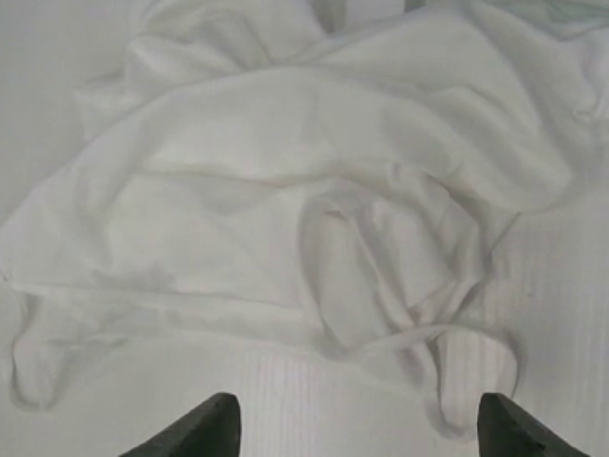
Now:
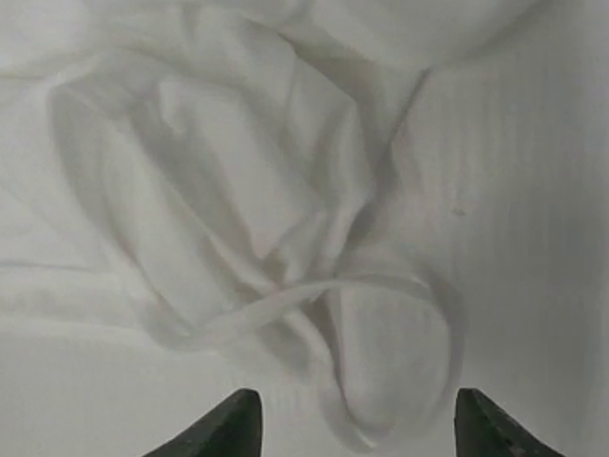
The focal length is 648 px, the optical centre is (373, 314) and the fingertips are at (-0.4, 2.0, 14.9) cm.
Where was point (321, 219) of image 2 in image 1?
[451, 288]
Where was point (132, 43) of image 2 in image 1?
[357, 177]
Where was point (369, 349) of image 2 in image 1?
[463, 373]
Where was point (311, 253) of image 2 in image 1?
[440, 308]
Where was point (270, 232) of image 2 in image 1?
[420, 292]
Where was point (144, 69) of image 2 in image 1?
[364, 192]
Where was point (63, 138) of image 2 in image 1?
[303, 224]
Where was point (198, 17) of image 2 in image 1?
[401, 170]
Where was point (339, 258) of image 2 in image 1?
[455, 313]
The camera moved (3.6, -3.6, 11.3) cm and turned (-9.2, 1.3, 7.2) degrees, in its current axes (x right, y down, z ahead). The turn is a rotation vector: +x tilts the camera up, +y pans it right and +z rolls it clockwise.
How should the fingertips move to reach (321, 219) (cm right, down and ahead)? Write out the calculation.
Same point in image 1: (451, 288)
Lens distortion: small
Corrected for the turn = (451, 288) rotated by (9.2, -1.3, -7.2) degrees = (427, 174)
Disparity in x = 427 − 321 = 106 px
Pixels from centre = 427 − 373 = 54 px
Depth = (focal length × move right − pixels from centre × move ahead) / disparity = (648 × 3.6 − 54 × 11.3) / 106 = (2332.8 − 610.2) / 106 = 1722.6 / 106 = 16.3 cm
Right of the camera = (x − centre x) × depth / focal length = (321 − 373) × 16.3 / 648 = -1.3 cm
Down from the camera = (y − centre y) × depth / focal length = (219 − 314) × 16.3 / 648 = -2.4 cm
Offset = (right, down, depth) − fingertips = (-1.3, -2.4, 16.3) − (-0.4, 2.0, 14.9) = (-0.9, -4.4, 1.4) cm
Would the fingertips close on that exact spot? no
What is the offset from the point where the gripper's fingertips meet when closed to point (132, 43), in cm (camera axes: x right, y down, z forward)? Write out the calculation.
Same point in image 1: (357, 177)
Lens distortion: small
Corrected for the turn = (357, 177) rotated by (9.2, -1.3, -7.2) degrees = (316, 68)
Disparity in x = 316 − 132 = 184 px
Pixels from centre = 316 − 373 = -57 px
Depth = (focal length × move right − pixels from centre × move ahead) / disparity = (648 × 3.6 − (-57) × 11.3) / 184 = (2332.8 − (-644.1)) / 184 = 2976.9 / 184 = 16.2 cm
Right of the camera = (x − centre x) × depth / focal length = (132 − 373) × 16.2 / 648 = -6.0 cm
Down from the camera = (y − centre y) × depth / focal length = (43 − 314) × 16.2 / 648 = -6.8 cm
Offset = (right, down, depth) − fingertips = (-6.0, -6.8, 16.2) − (-0.4, 2.0, 14.9) = (-5.6, -8.8, 1.3) cm
Would the fingertips close on that exact spot? no
